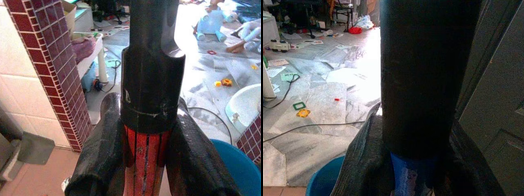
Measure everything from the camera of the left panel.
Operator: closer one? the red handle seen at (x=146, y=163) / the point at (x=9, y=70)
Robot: the red handle seen at (x=146, y=163)
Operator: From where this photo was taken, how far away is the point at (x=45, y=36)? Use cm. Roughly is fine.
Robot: 50 cm
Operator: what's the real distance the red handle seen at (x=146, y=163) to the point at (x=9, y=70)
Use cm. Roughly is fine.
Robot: 72 cm
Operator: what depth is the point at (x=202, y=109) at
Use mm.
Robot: 1161 mm
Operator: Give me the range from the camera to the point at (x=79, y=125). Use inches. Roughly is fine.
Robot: 33 in
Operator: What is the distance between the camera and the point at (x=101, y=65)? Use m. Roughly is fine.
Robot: 1.26 m
